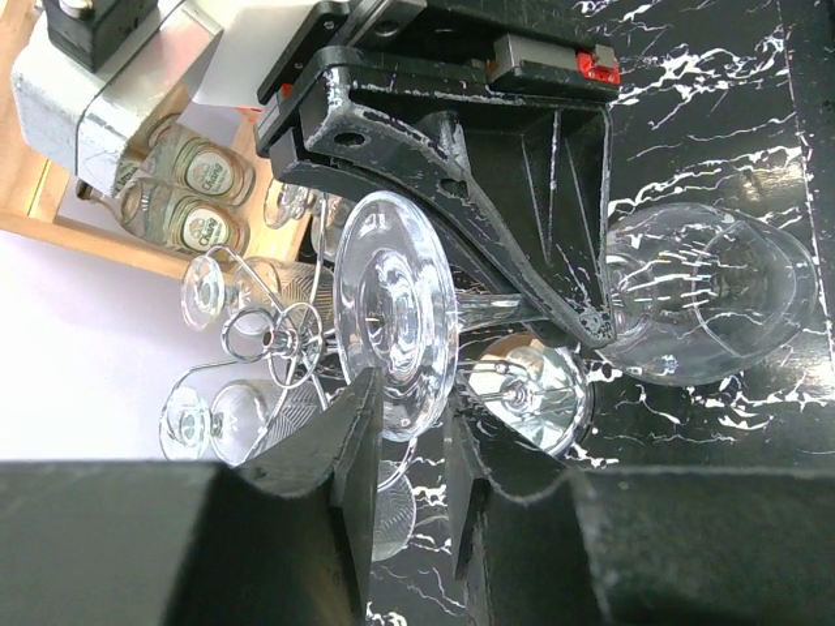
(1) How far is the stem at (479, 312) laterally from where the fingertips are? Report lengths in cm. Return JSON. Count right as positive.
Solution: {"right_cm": 2.1}
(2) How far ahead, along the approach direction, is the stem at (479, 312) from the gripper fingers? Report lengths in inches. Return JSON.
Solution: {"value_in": 1.1}
